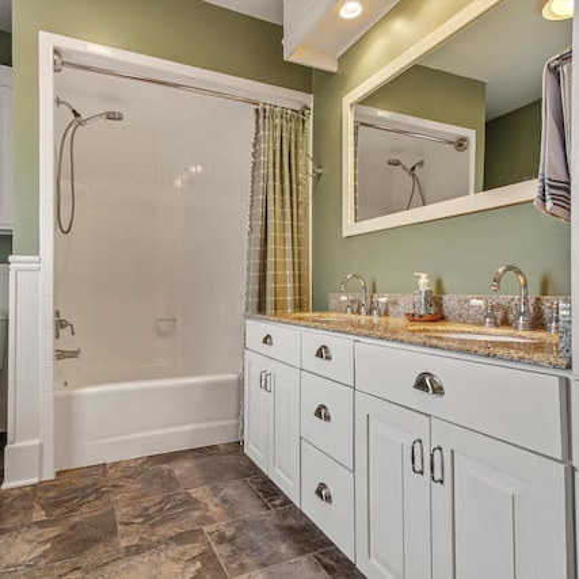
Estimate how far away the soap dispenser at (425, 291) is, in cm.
158.7
